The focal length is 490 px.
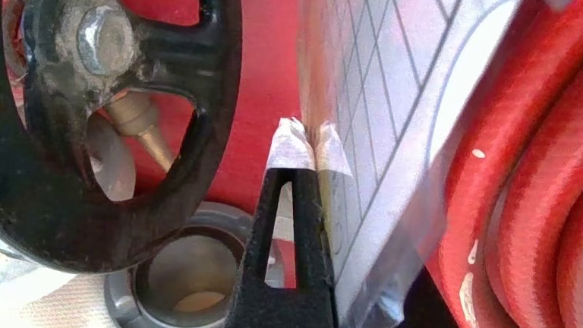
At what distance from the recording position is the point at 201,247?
318 millimetres

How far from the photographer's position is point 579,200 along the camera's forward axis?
15.1 centimetres

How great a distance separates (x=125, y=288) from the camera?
0.971 ft

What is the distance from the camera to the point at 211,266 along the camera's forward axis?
31.7cm

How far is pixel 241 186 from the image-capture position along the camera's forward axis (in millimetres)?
350

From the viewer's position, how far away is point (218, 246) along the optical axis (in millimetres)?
317
